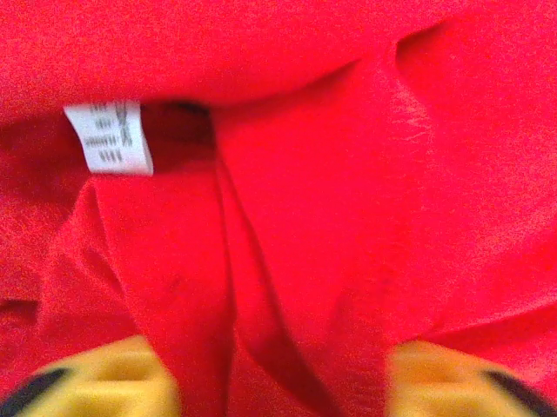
closest between the surface at 72,309 and the surface at 426,390 - The surface at 426,390
3D distance between the surface at 72,309 and the surface at 210,373 - 4.1 centimetres
the surface at 486,331 distance to camera - 7.9 centimetres
